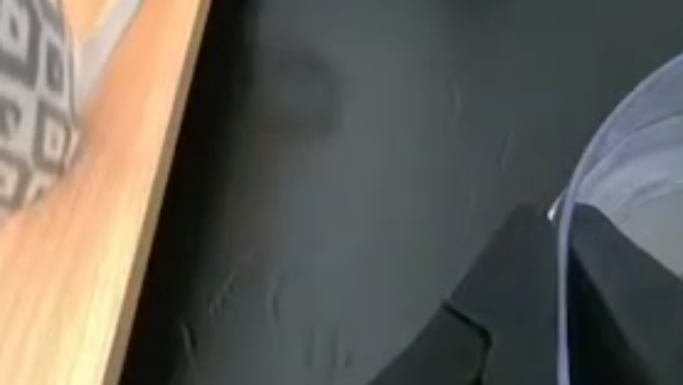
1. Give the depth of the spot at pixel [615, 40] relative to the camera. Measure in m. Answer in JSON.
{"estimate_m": 0.316}
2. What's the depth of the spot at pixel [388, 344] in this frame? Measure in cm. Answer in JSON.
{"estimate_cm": 25.3}
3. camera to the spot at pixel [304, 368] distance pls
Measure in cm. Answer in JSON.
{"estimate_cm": 25.0}
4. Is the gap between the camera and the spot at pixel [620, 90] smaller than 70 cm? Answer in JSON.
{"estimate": true}
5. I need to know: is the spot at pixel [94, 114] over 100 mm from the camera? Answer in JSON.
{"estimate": true}
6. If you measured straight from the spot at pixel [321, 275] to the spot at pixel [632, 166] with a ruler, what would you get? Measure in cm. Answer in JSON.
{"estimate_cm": 14.9}
